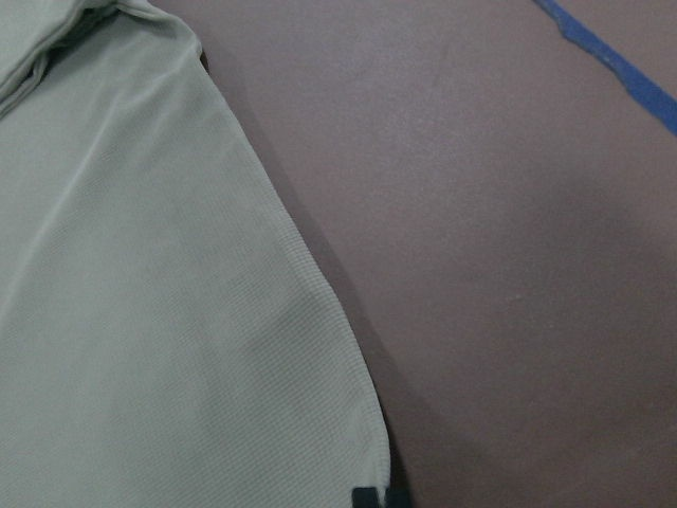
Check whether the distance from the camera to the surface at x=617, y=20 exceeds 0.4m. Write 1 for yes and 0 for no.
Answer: 0
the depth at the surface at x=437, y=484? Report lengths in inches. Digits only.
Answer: 6.7
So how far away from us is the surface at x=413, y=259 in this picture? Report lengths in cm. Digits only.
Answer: 20.3
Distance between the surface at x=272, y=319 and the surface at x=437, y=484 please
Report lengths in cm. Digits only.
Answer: 9.3
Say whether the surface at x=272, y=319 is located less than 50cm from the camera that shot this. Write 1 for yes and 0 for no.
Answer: 1
